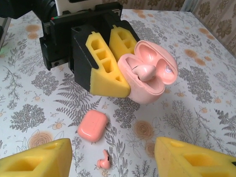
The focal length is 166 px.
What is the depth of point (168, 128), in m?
0.342
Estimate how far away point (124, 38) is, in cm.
17.1
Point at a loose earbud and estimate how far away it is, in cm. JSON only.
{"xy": [104, 162], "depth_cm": 27.0}
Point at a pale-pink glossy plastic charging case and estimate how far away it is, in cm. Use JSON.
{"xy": [148, 81], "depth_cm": 13.9}
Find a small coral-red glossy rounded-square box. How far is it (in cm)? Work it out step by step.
Pixel: (92, 125)
Edges: (86, 139), (99, 112)
Size in the image = sqrt((99 - 86)**2 + (139 - 112)**2) = 30 px
True size ~ 5.7 cm
Distance from the camera = focal length * true size / size in the image = 166 * 5.7 / 30 = 31.5 cm
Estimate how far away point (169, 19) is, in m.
0.650
